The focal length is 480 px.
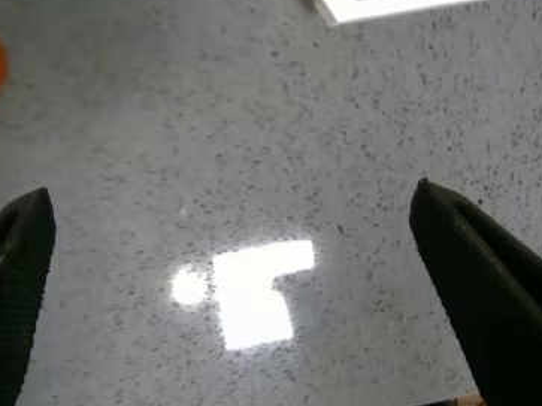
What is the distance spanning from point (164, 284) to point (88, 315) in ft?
0.20

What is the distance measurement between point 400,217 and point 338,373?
0.424 feet

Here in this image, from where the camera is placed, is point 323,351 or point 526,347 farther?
point 323,351

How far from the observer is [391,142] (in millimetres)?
359

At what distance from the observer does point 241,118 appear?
1.090ft

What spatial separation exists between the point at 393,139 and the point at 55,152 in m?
0.23

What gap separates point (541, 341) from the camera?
8.2 cm

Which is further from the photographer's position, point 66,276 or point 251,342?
point 251,342

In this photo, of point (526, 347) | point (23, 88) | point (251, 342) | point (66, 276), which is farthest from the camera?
point (251, 342)

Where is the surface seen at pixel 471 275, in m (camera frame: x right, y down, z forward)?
(0.039, 0.014, 0.101)

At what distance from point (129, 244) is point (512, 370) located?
0.28 m

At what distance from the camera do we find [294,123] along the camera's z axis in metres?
0.34

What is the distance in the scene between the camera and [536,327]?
0.08 metres

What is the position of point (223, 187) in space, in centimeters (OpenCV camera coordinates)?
(-3.4, -1.1, 33.7)

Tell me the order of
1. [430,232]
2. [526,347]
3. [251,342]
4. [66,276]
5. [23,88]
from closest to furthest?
[526,347], [430,232], [23,88], [66,276], [251,342]

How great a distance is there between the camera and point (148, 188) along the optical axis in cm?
32.6

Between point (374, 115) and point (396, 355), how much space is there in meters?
0.18

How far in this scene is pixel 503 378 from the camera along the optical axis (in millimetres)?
92

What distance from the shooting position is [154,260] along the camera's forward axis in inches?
13.17

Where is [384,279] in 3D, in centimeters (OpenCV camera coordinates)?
(8.3, 5.8, 37.6)

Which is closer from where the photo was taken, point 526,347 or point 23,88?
point 526,347

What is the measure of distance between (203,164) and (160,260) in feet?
0.24

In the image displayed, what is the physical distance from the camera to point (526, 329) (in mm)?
86
